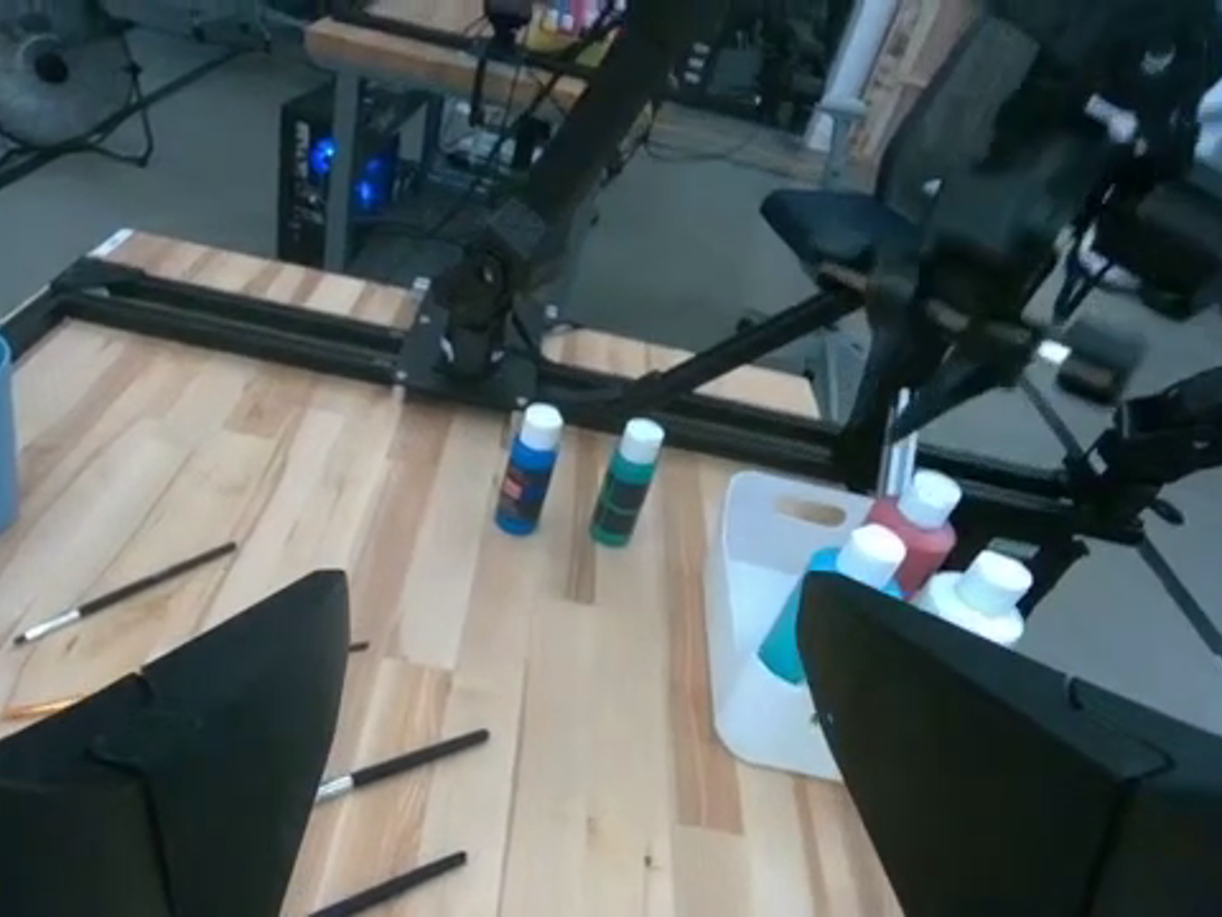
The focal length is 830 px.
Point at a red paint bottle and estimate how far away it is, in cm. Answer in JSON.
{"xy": [910, 513], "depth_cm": 45.7}
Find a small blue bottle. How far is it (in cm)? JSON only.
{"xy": [530, 462], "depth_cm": 58.0}
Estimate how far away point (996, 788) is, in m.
0.07
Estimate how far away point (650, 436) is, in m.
0.58
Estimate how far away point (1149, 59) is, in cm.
40.5
